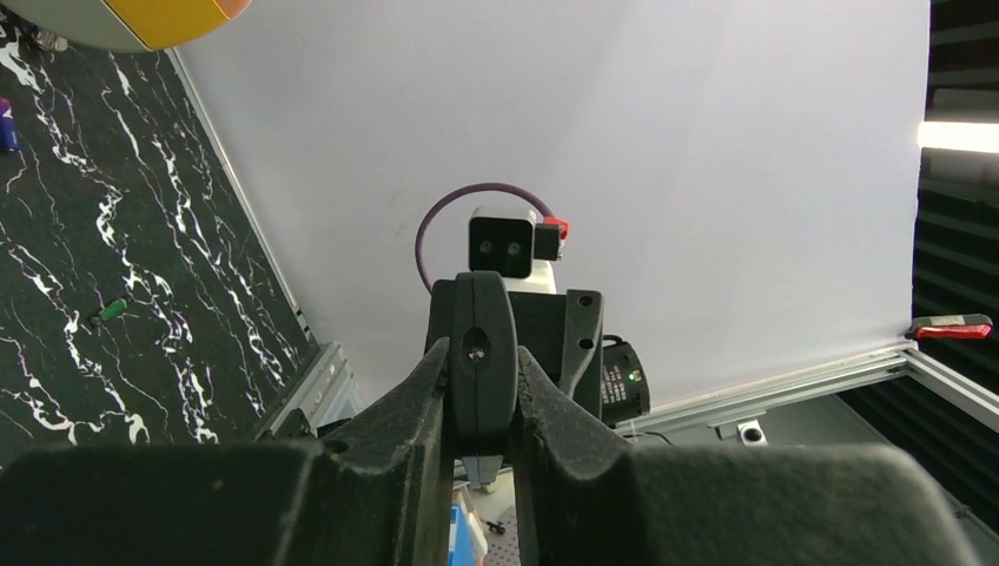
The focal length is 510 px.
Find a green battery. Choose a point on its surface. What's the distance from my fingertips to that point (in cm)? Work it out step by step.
Where the fingertips would meet: at (482, 348), depth ≈ 14.9 cm
Green battery: at (116, 307), depth ≈ 45.2 cm
Ahead = object depth − fingertip depth = 45.2 − 14.9 = 30.3 cm
Right of the fingertips ≈ -33.3 cm
Down from the fingertips ≈ -0.1 cm
Straight-line distance = √(ahead² + right² + down²) = √(30.3² + (-33.3)² + (-0.1)²) = 45.0 cm
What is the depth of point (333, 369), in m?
0.84
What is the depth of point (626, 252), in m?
0.79
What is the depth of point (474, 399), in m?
0.10
